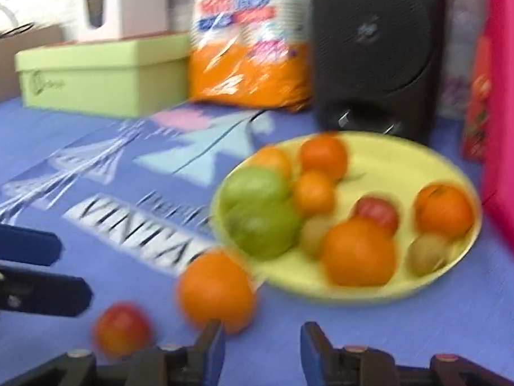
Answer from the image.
the big orange @ 323,152 range from camera = 12 inches
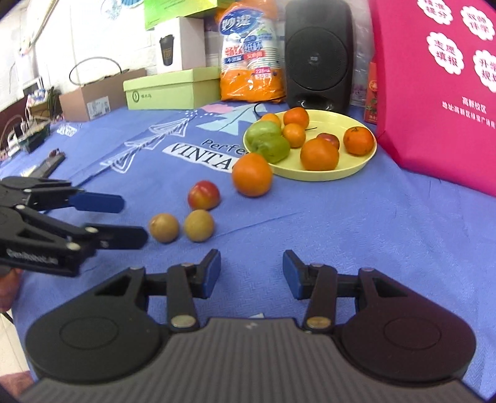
the black speaker range from camera = 13 inches
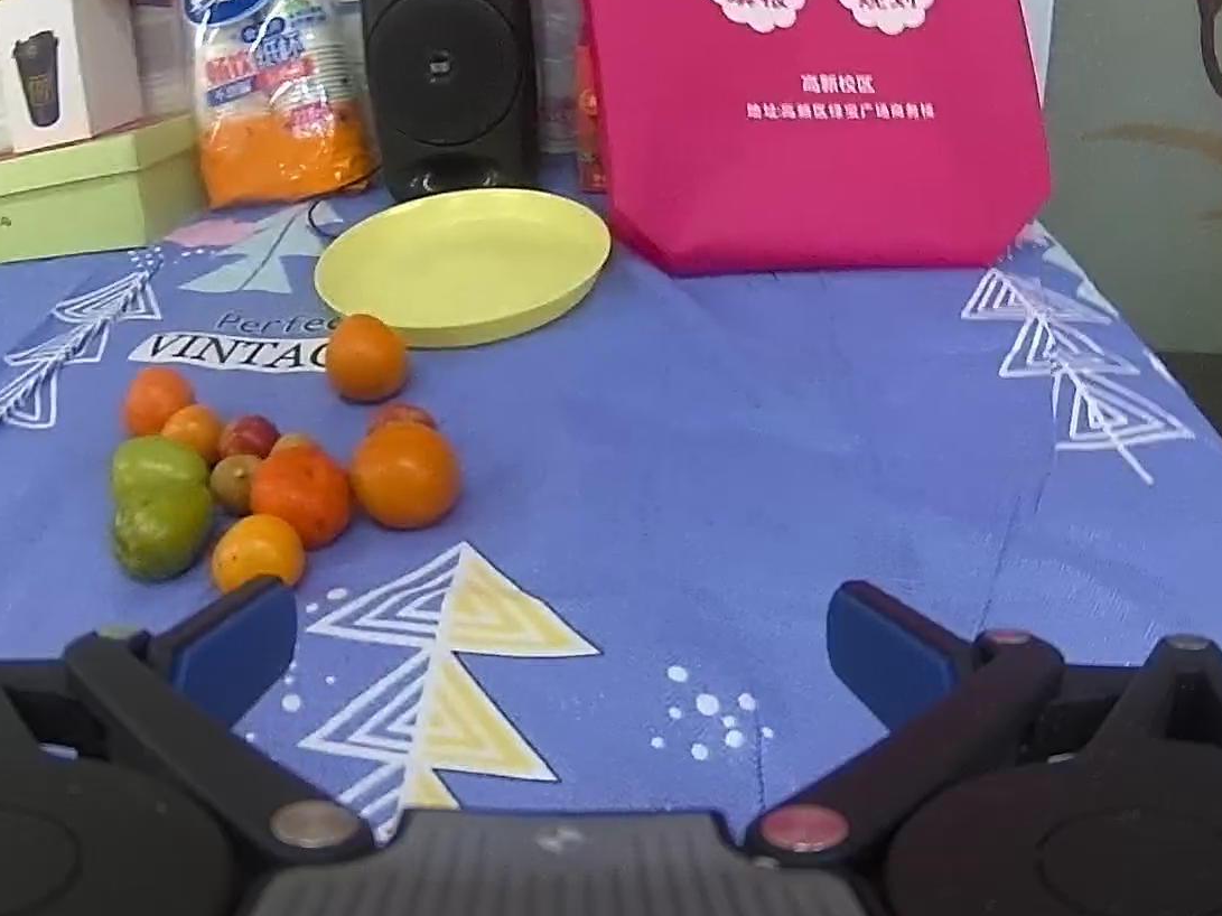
the large orange @ 402,468 range from camera = 13 inches
